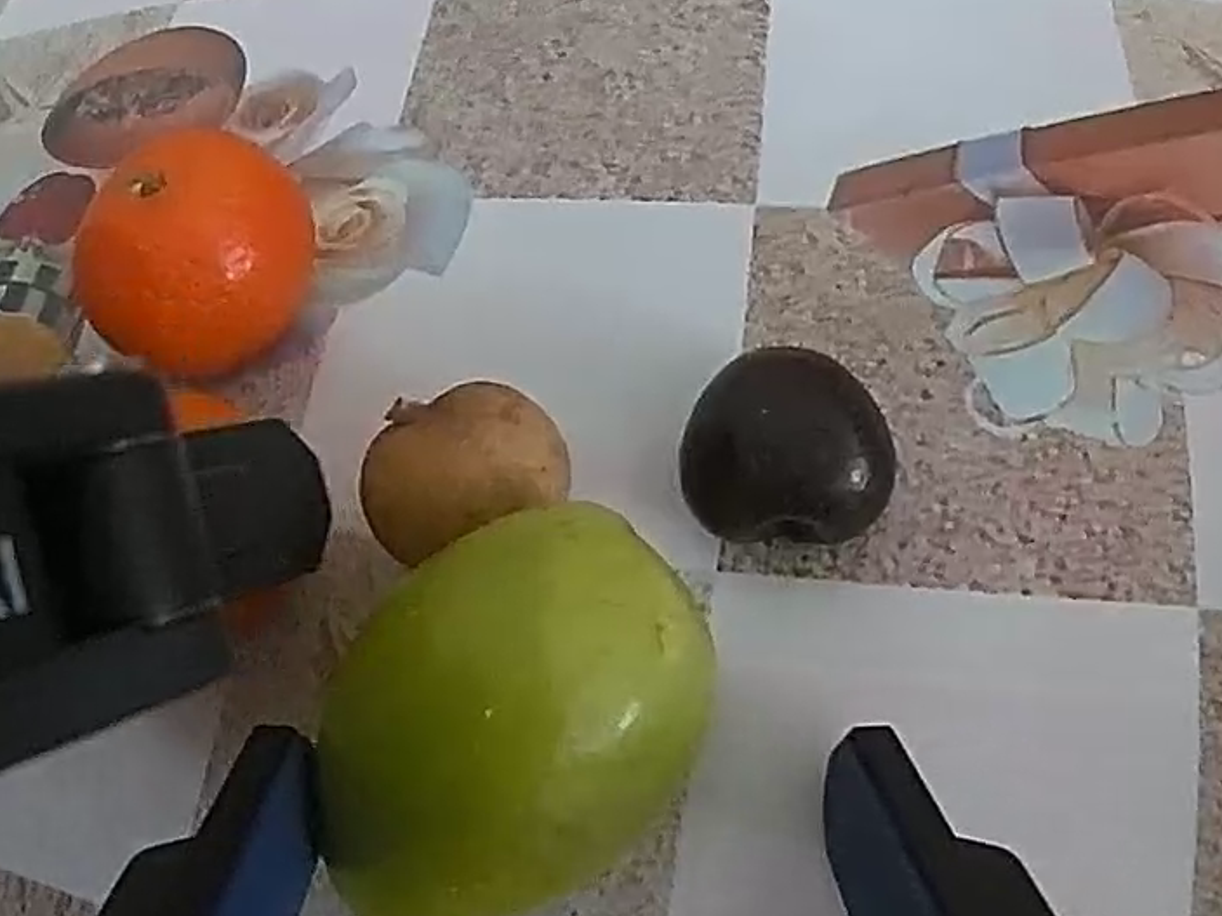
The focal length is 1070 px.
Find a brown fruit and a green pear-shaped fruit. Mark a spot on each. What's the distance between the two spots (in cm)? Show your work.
Brown fruit: at (477, 452), depth ≈ 12.9 cm
Green pear-shaped fruit: at (515, 720), depth ≈ 10.2 cm
Gap across the image ≈ 2.7 cm
Depth gap = 12.9 − 10.2 = 2.7 cm
Distance = √(gap across the image² + depth gap²) = √(2.7² + 2.7²) = 3.8 cm
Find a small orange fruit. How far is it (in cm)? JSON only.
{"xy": [197, 249], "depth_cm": 14.6}
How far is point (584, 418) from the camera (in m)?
0.153
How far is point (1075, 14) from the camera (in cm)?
16.8
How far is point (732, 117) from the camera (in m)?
0.172
